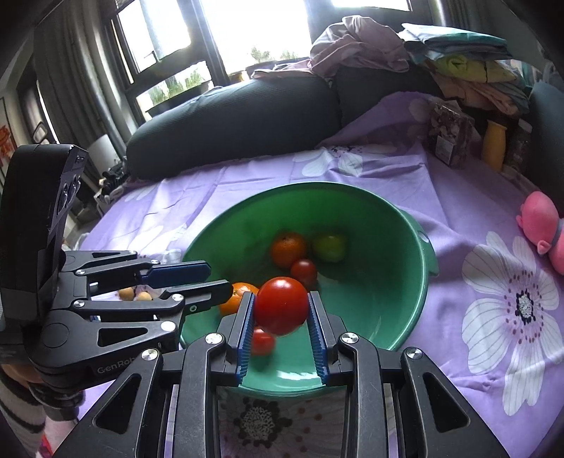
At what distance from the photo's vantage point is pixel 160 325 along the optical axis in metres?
0.088

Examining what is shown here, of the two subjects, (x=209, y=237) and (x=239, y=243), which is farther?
(x=239, y=243)

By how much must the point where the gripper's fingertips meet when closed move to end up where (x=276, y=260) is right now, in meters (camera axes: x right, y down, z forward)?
(-0.005, -0.016, 0.105)

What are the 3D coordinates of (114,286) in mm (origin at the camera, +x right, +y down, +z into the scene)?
(-119, 32, 120)

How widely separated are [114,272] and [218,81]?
121.8cm

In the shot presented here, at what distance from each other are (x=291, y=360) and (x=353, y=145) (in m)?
0.441

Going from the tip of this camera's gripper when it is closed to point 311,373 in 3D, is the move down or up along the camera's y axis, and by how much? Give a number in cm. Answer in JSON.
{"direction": "down", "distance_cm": 7.1}

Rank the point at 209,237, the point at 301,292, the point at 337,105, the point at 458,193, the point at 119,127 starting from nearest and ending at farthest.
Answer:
the point at 301,292 < the point at 209,237 < the point at 458,193 < the point at 337,105 < the point at 119,127

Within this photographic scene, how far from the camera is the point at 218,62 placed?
2.730ft

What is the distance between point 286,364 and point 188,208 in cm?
33.8

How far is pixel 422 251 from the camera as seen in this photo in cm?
12.8

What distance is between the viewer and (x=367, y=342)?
0.240ft

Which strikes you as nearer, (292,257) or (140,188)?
(292,257)

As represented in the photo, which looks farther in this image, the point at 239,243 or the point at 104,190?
the point at 104,190

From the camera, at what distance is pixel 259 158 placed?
503 mm

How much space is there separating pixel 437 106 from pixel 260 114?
41.9cm

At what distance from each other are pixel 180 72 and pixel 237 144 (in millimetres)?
982

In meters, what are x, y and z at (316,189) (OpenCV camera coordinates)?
(0.037, -0.055, 0.221)

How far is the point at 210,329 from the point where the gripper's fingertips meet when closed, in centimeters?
9.4

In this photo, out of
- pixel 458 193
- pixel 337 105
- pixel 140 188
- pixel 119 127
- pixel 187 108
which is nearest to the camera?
pixel 458 193

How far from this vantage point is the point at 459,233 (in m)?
0.219

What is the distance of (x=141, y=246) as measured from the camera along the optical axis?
31.8cm

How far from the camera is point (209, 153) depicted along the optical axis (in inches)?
21.79

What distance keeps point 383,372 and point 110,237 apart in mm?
586

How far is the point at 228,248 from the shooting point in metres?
0.237

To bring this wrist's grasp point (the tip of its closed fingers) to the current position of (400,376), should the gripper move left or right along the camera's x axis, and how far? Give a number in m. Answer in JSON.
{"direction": "right", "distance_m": 0.043}

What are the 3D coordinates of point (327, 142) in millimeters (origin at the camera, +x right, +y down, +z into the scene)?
(111, -237, 472)
